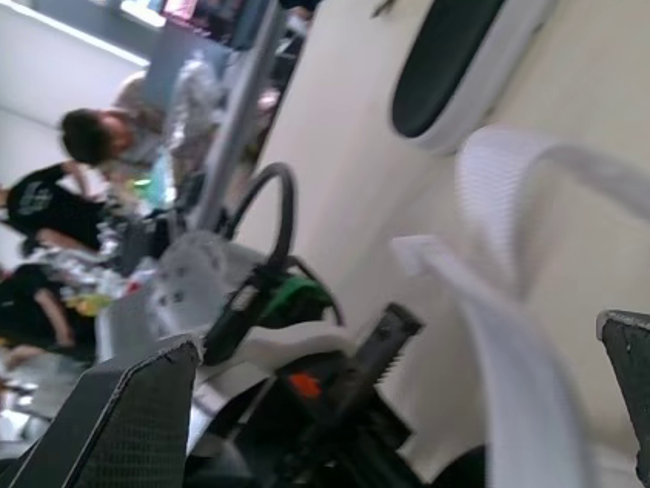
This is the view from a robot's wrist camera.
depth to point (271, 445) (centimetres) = 20.5
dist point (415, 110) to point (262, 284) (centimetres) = 18.4
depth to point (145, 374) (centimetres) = 8.2
